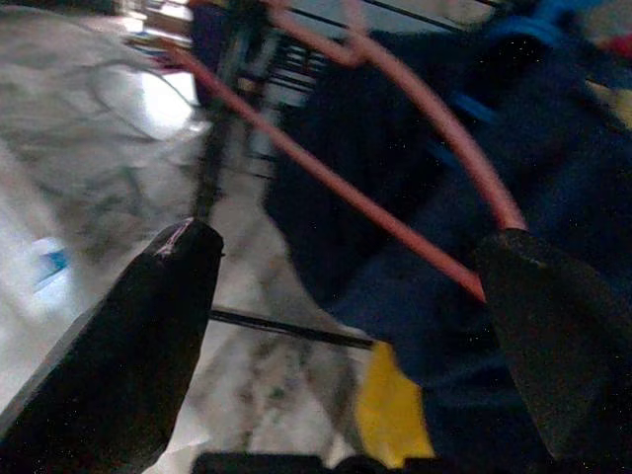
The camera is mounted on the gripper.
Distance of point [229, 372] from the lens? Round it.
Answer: Roughly 81 cm
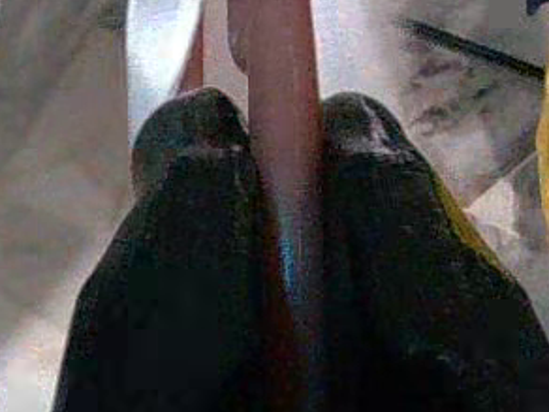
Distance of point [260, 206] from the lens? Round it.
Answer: Roughly 7 cm
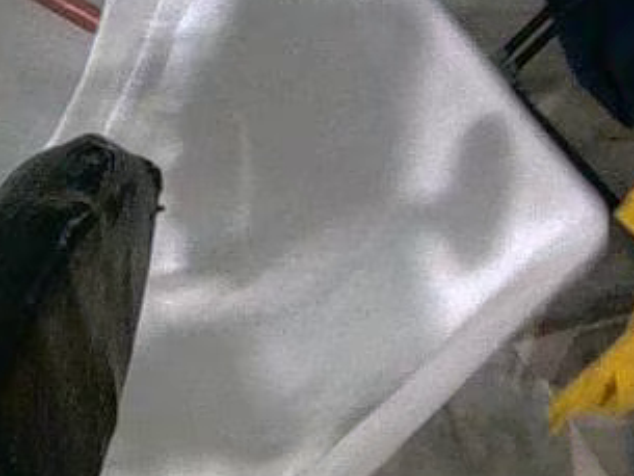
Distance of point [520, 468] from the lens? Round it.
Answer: Roughly 100 cm
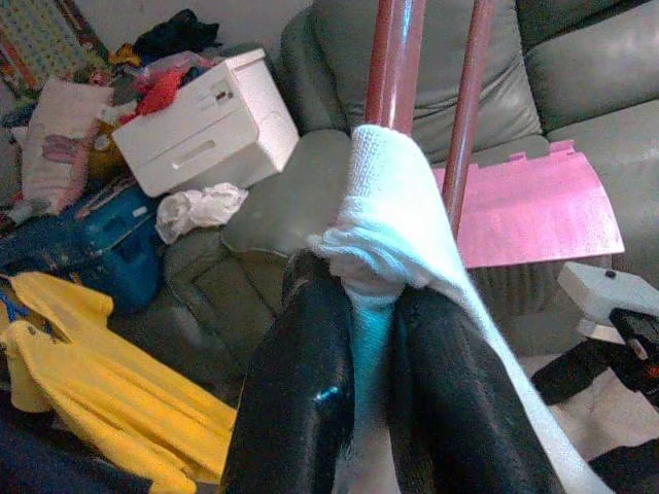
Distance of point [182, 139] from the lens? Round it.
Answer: Roughly 103 cm
